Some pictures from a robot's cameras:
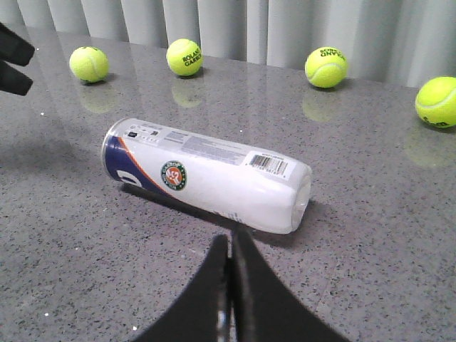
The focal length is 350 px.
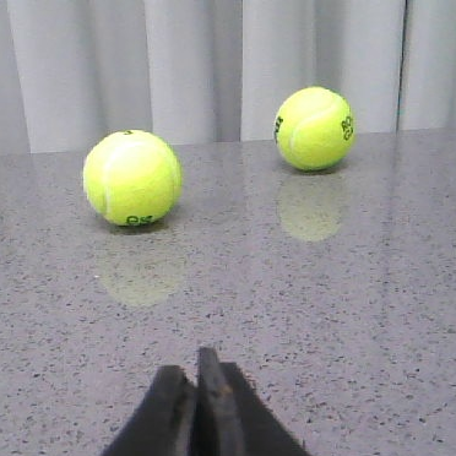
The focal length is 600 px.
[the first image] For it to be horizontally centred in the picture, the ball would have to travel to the left.
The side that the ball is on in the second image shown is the left.
